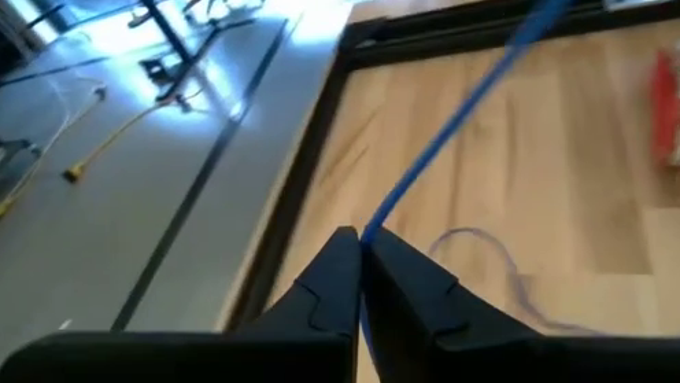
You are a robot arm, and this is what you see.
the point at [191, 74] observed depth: 275.2 centimetres
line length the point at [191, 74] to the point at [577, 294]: 281.4 centimetres
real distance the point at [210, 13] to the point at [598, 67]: 327.5 centimetres
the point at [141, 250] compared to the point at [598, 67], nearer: The point at [598, 67]
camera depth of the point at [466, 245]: 34.5 centimetres
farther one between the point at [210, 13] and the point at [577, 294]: The point at [210, 13]
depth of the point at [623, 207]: 32.2 centimetres
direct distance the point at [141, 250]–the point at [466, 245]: 171.9 centimetres
